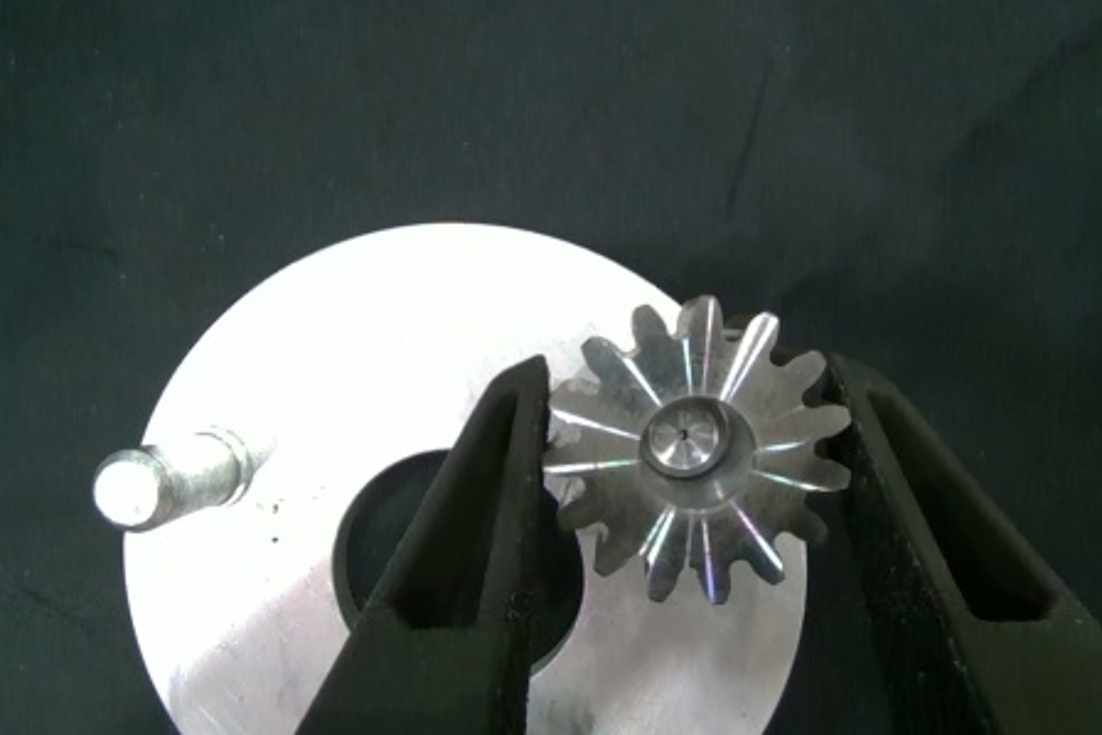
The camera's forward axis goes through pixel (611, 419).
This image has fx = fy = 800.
- Roughly where is the flat white round disc relative to the camera, in cm? Use x right, y down, z forward for the axes and give x, y, z.
= [-5.8, -0.9, 15.3]
- Estimate the offset from the camera to the silver metal gear in cm, expressed along x right, y down, z forward.
= [1.0, 0.4, 10.6]
- Suppose the camera sits at the origin with axes x right, y down, z forward. Where, in cm, is the bare short cylindrical peg?
= [-7.3, 1.0, 13.1]
